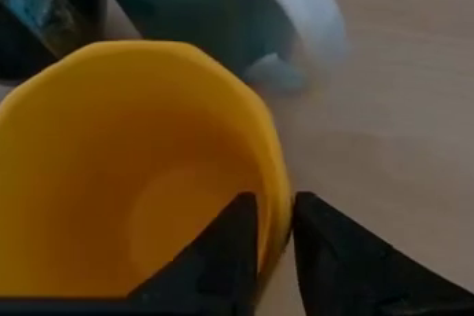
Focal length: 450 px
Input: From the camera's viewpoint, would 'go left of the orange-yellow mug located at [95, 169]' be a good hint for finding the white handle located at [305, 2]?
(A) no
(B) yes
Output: A
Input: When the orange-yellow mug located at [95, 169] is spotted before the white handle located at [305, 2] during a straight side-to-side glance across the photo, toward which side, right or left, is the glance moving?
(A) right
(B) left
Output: A
